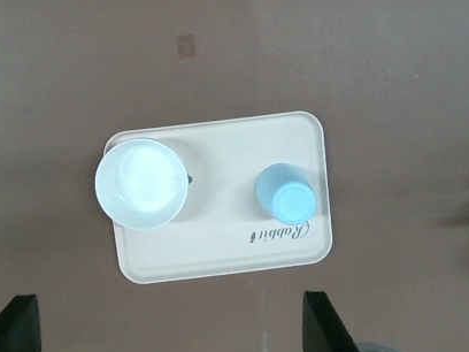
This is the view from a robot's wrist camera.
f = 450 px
Question: Find the true width of the white bowl near (x=140, y=182). Give it in centimetres.
Answer: 11.9

Question: Estimate depth: the light blue cup near (x=285, y=194). Give it in centimetres.
Answer: 54.4

Question: How far would I have to move to get from the cream tray near (x=209, y=261) to the white bowl near (x=140, y=182) in a straight line, in centimetres?
Answer: 15.4

Question: Could you estimate how far the white bowl near (x=140, y=182) is from the camera, in centimetres?
Answer: 61.1

